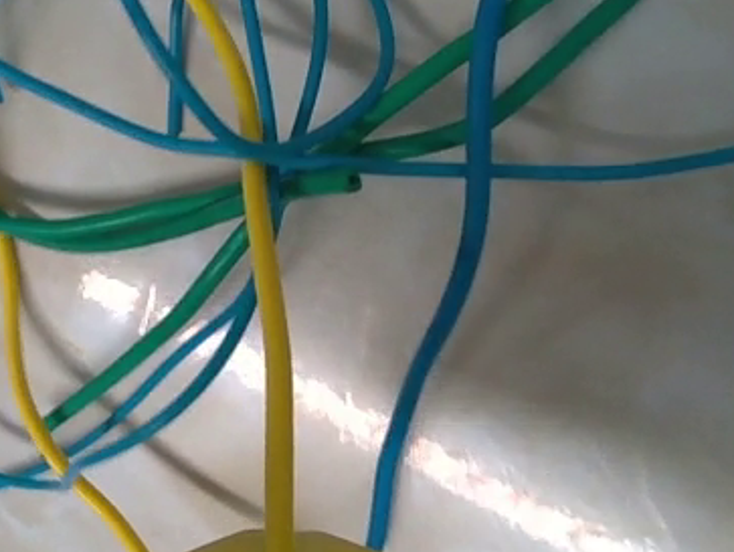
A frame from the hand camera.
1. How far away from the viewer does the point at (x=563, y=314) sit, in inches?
about 4 in
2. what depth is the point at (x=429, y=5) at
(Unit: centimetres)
about 11 cm
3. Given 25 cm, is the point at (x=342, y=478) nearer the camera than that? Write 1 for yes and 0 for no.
1
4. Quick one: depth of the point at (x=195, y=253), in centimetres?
about 12 cm
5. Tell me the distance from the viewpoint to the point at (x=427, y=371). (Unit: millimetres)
about 120 mm
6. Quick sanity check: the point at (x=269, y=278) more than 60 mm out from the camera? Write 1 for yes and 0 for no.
1
